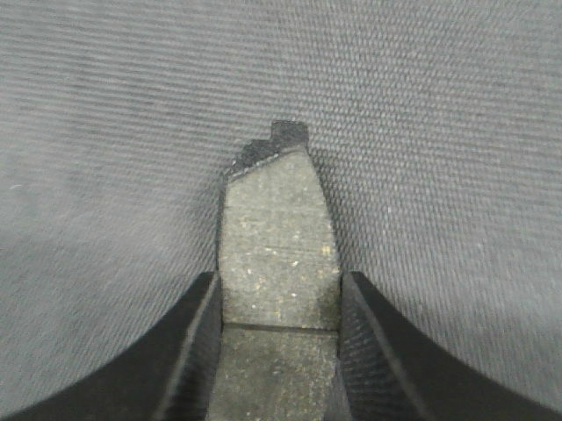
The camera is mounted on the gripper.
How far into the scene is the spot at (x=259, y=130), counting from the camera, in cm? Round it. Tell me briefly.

Approximately 14 centimeters.

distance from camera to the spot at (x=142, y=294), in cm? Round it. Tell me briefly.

Its depth is about 15 centimeters.

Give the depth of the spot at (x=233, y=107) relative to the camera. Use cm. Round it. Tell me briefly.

Looks like 15 centimeters.

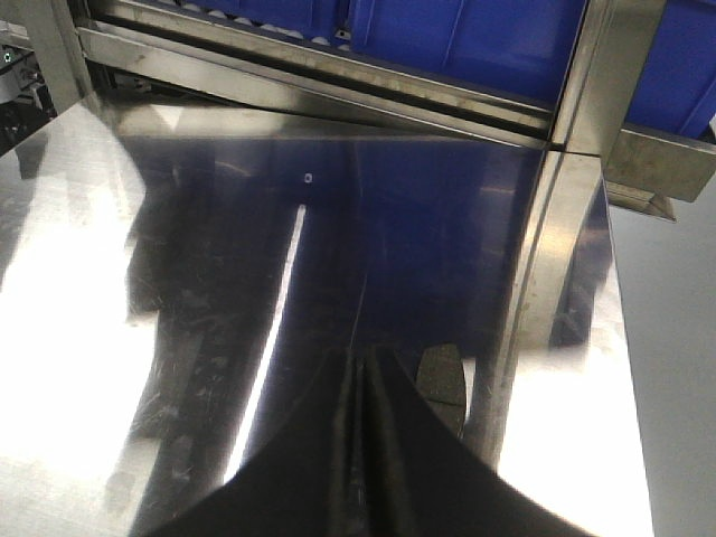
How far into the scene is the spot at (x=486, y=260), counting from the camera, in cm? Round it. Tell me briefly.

Approximately 48 centimeters.

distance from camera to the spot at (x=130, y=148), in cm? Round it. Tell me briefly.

Its depth is about 59 centimeters.

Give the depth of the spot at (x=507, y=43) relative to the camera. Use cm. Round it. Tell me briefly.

Looks like 66 centimeters.

